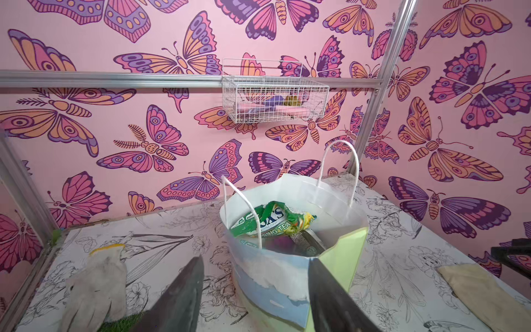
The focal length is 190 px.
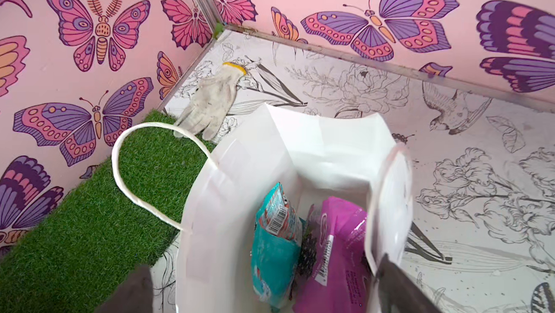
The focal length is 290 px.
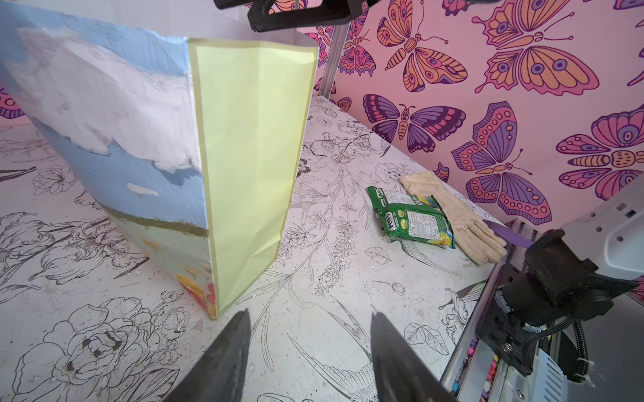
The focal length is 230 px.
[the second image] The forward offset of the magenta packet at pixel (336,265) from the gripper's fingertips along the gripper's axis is 15.1cm.
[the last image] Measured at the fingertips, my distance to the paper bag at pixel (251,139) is 12.2cm.
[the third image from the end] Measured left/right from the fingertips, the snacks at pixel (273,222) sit 3.0cm to the right.
